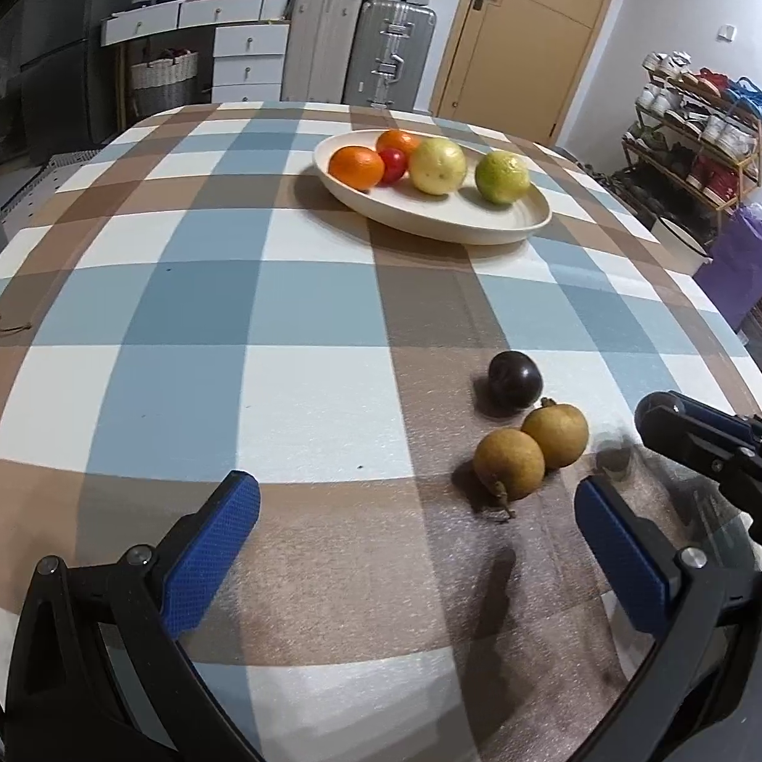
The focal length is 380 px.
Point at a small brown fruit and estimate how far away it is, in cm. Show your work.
Pixel: (507, 462)
Edges: (485, 487), (536, 443)
Size in pixels = sqrt((536 - 485)^2 + (487 - 443)^2) = 67 px
Real size: about 2.4 cm
Distance from the camera = focal length * real size / size in pixels = 380 * 2.4 / 67 = 13.6 cm
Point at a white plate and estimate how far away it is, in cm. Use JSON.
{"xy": [473, 227], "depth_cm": 21.8}
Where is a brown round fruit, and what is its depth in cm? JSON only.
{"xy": [558, 428], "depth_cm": 13.8}
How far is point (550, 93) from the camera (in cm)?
195.7
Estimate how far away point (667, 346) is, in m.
0.25
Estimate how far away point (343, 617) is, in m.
0.10
